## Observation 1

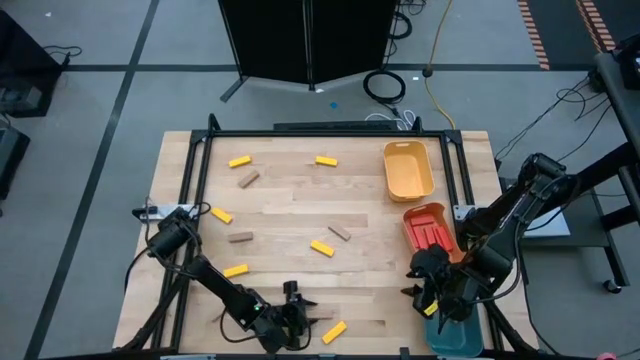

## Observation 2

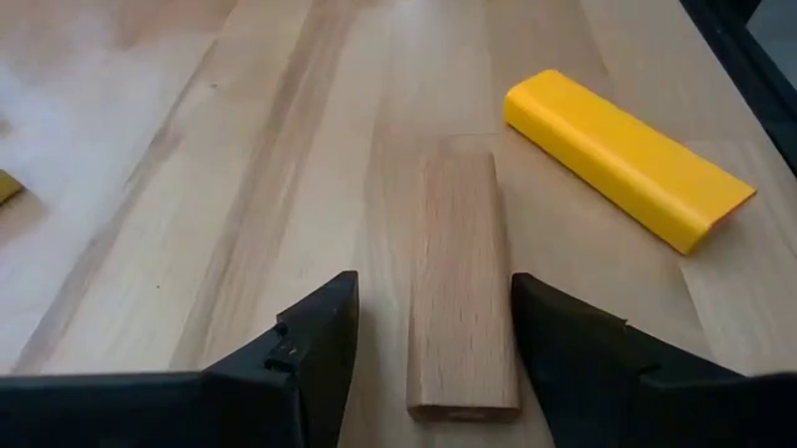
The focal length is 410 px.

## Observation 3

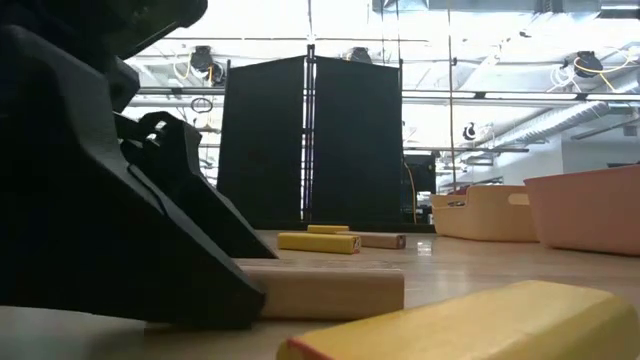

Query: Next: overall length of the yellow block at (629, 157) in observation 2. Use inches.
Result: 3.0
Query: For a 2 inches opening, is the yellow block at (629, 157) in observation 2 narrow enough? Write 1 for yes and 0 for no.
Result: 1
